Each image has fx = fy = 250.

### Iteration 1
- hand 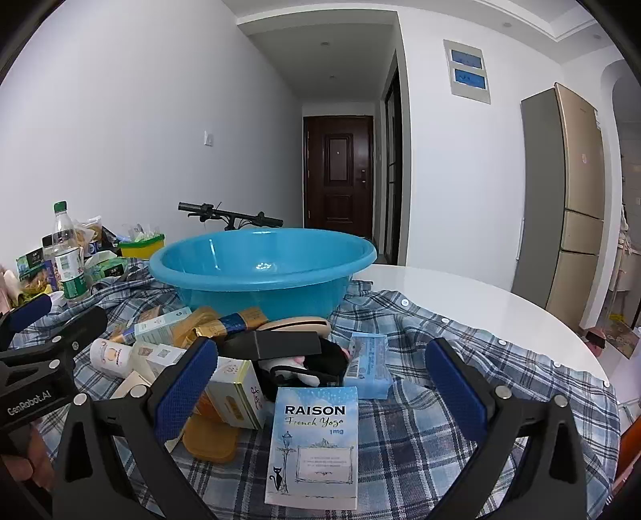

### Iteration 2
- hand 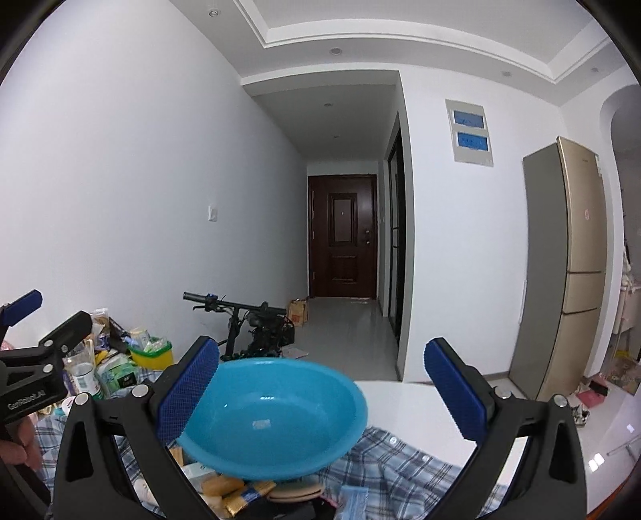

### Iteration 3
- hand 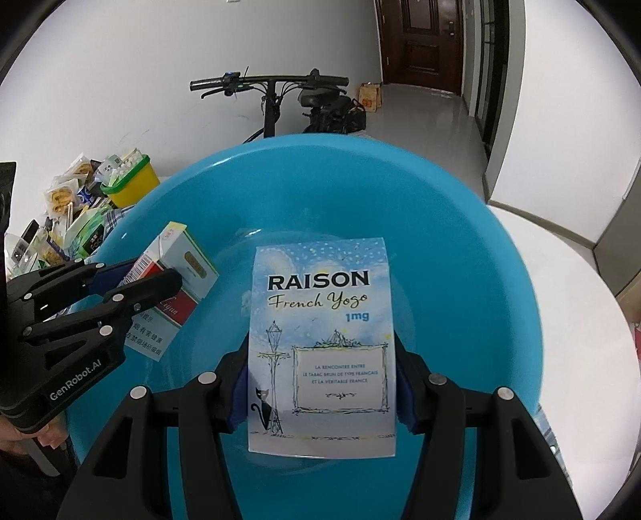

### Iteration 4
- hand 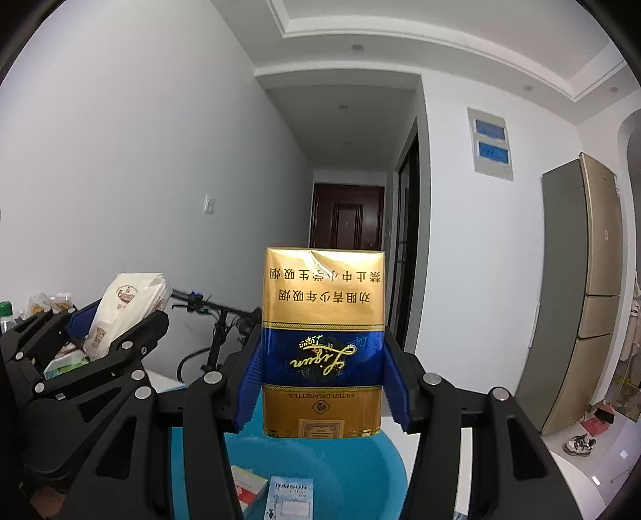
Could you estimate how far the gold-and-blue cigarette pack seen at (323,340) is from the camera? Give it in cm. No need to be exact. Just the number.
9

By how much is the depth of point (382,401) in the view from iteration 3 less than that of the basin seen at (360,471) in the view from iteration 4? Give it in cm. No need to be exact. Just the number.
15

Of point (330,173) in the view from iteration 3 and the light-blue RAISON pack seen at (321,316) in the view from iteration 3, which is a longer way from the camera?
point (330,173) in the view from iteration 3

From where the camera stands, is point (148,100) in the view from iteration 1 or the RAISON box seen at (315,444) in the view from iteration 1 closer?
RAISON box seen at (315,444) in the view from iteration 1

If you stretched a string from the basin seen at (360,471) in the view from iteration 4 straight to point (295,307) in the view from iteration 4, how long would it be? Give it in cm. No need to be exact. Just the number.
28

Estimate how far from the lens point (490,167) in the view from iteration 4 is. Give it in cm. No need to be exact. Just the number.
123

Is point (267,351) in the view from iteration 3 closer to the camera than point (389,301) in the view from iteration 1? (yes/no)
Yes

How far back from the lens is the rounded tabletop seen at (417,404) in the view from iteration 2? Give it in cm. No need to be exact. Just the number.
48

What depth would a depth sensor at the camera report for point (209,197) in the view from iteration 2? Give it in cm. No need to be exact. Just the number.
139

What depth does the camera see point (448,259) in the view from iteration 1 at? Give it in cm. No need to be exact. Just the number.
157

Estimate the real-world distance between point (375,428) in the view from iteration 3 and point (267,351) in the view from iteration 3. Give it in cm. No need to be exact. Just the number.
5

